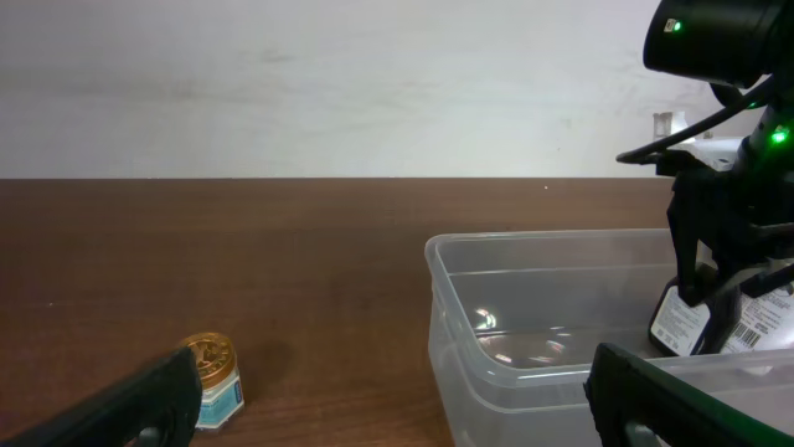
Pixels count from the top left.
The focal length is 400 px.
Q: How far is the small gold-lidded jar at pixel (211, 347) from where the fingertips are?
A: 7.7 in.
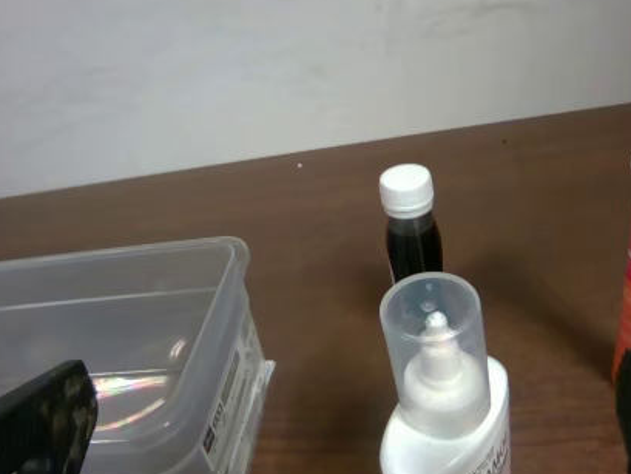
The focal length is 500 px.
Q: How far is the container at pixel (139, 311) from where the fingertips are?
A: 10.3 in.
